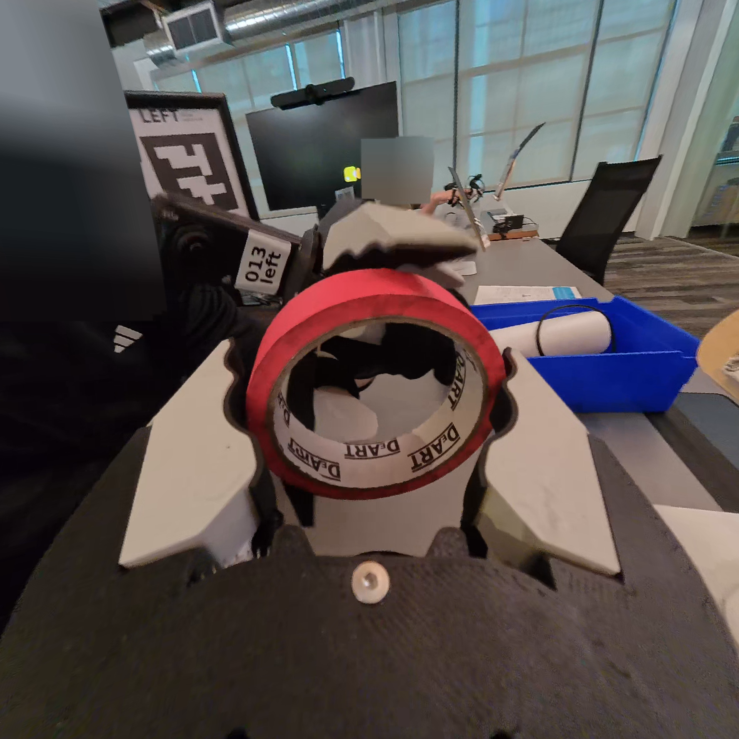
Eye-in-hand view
### What's the range from the camera to the point at (684, 117)?
A) 36.02 m
B) 7.56 m
C) 16.50 m
D) 3.46 m
D)

### depth check: the point at (724, 92) vs the point at (336, 220), which is farther
A) the point at (724, 92)
B) the point at (336, 220)
A)

### What's the z-distance of the point at (501, 113) from the camera?
A) 2.25 m
B) 4.05 m
B)

### Tell me how far into the scene the point at (109, 547) sits, measured from the camera.
A) 0.06 m
B) 0.12 m
A)

### Is the point at (381, 39) less than 6 m from the camera?
A) Yes
B) No
A)

